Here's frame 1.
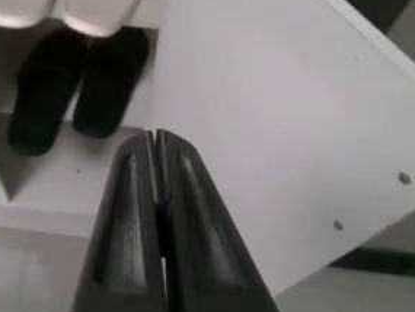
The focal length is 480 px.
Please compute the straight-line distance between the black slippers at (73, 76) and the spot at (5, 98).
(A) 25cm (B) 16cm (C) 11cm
C

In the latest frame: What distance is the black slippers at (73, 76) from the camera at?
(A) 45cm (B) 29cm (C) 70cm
C

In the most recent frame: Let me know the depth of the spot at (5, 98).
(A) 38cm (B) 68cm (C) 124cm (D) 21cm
B

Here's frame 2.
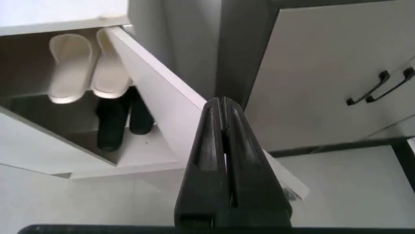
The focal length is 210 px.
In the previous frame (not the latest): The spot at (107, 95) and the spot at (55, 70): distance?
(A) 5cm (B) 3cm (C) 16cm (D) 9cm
D

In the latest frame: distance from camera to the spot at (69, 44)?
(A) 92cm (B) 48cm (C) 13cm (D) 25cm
B

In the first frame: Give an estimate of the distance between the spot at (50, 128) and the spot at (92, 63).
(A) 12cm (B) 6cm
A

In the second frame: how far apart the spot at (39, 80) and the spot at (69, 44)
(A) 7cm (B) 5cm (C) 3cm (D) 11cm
D

